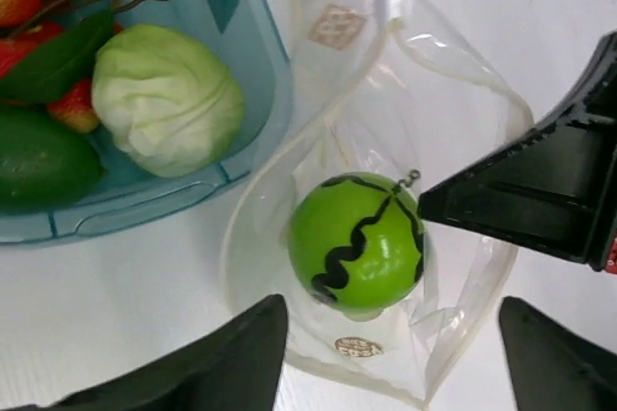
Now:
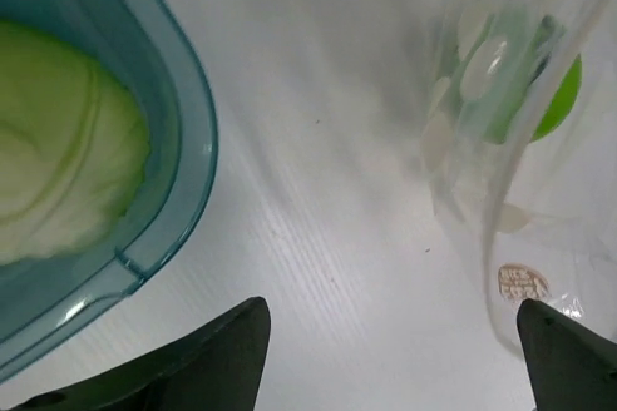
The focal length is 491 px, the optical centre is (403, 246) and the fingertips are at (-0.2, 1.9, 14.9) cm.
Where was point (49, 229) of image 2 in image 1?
[185, 134]
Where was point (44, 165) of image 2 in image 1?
[198, 94]
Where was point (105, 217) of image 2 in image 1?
[213, 146]
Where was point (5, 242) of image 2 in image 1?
[158, 134]
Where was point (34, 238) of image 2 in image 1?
[175, 137]
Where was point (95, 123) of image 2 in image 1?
[226, 89]
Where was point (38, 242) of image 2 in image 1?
[175, 140]
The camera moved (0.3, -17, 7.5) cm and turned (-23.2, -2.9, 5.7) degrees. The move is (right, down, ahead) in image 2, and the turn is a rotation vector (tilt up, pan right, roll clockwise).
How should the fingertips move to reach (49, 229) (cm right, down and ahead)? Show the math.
Match in image 1: (185, 134)
Lens distortion: small
Corrected for the turn = (185, 134) rotated by (23.2, 2.9, -5.7) degrees = (154, -77)
Shift in y = -77 - 229 = -306 px
Pixels from centre = -77 - 246 = -323 px
Depth = (focal length * move down - pixels from centre * move ahead) / shift = (491 * (-17) - (-323) * 7.5) / (-306) = (-8347 - (-2422.5)) / (-306) = -5924.5 / (-306) = 19.4 cm
Right of the camera ~ -14.2 cm
Down from the camera ~ -0.7 cm
From the fingertips = (right, down, depth) - fingertips = (-14.2, -0.7, 19.4) - (-0.2, 1.9, 14.9) = (-14.0, -2.6, 4.5) cm
If I closed now, would that point be between the fingertips? no
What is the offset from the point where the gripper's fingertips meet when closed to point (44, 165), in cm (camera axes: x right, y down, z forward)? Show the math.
Match in image 1: (198, 94)
Lens distortion: small
Corrected for the turn = (198, 94) rotated by (23.2, 2.9, -5.7) degrees = (154, -136)
Shift in y = -136 - 165 = -301 px
Pixels from centre = -136 - 246 = -382 px
Depth = (focal length * move down - pixels from centre * move ahead) / shift = (491 * (-17) - (-382) * 7.5) / (-301) = (-8347 - (-2865)) / (-301) = -5482 / (-301) = 18.2 cm
Right of the camera ~ -13.5 cm
Down from the camera ~ -3.0 cm
From the fingertips = (right, down, depth) - fingertips = (-13.5, -3.0, 18.2) - (-0.2, 1.9, 14.9) = (-13.3, -4.9, 3.3) cm
If I closed now, would that point be between the fingertips? no
